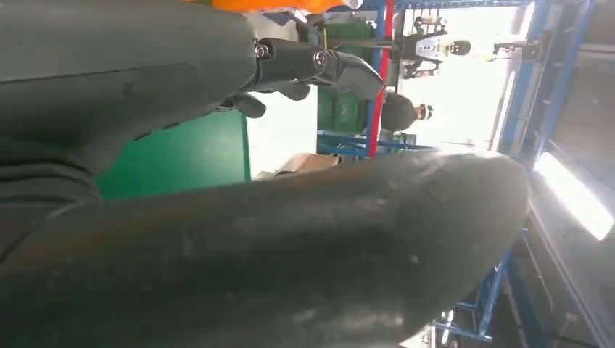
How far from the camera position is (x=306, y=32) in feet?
3.378
